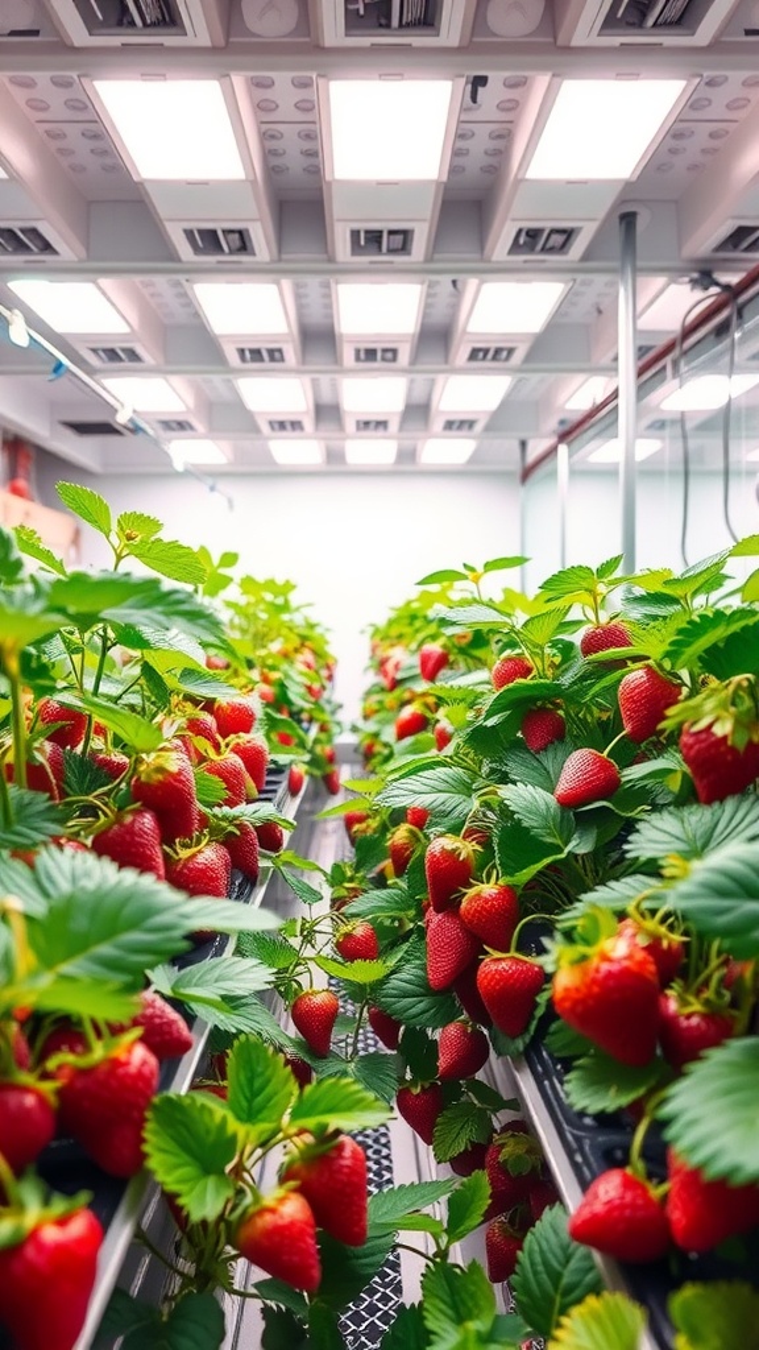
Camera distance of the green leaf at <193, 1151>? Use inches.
17.1 in
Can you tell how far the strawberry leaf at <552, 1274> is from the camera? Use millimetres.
483 mm
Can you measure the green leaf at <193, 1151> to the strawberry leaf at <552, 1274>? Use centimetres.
17.4 cm
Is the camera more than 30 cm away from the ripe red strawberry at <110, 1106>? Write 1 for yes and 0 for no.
1
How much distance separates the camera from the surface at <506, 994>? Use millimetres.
576 mm
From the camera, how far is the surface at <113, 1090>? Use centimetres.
41.4 cm
